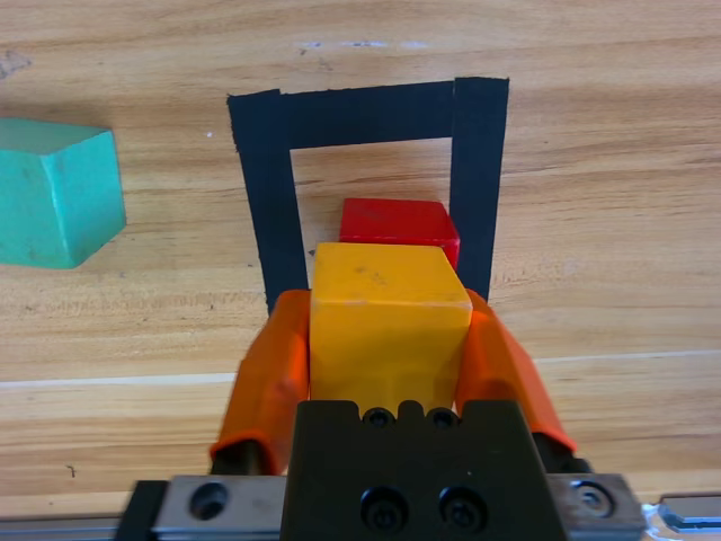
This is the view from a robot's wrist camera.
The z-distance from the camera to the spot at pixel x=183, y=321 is 20.9 cm.
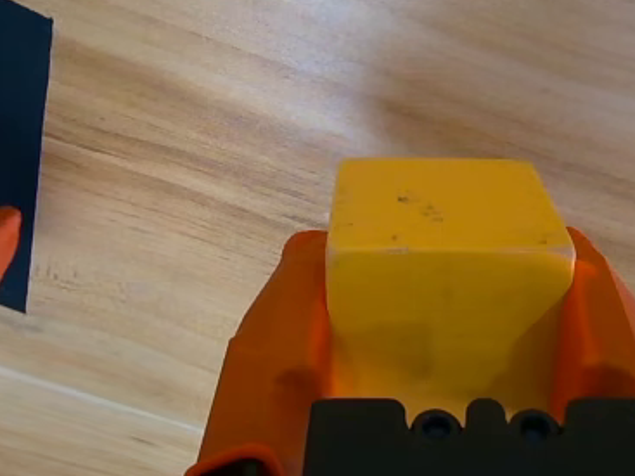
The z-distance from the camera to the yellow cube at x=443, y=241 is 11.5 cm.
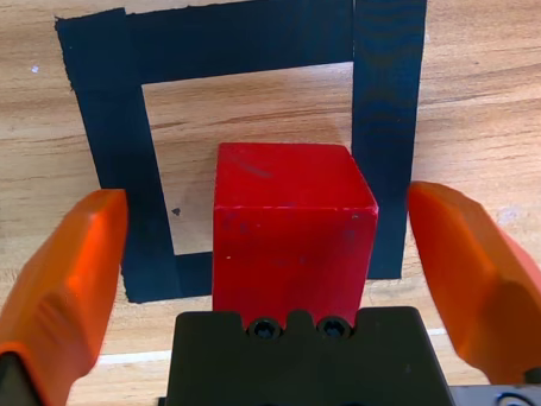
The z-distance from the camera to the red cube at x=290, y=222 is 11.0 cm.
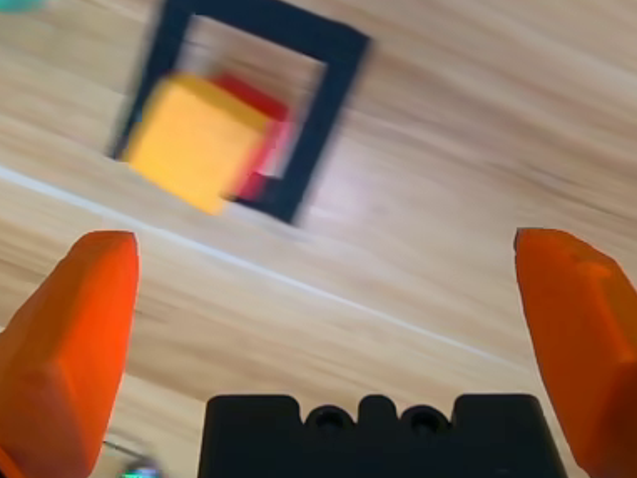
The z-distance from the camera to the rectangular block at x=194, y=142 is 24.4 cm.
